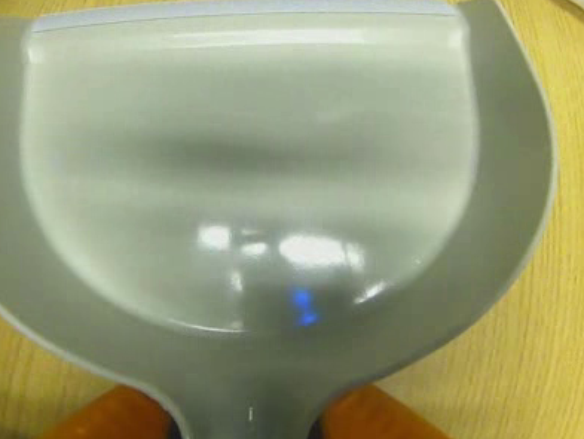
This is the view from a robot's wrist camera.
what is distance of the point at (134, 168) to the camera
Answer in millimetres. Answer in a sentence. The estimated depth of the point at (134, 168) from the camera is 165mm.
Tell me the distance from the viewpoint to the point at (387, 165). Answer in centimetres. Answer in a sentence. The point at (387, 165) appears at a camera distance of 16.7cm.
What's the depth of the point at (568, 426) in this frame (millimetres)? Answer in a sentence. The distance between the lens and the point at (568, 426) is 170mm.
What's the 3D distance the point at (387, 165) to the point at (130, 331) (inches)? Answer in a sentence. The estimated distance from the point at (130, 331) to the point at (387, 165) is 4.3in.
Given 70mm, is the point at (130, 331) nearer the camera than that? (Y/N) N.
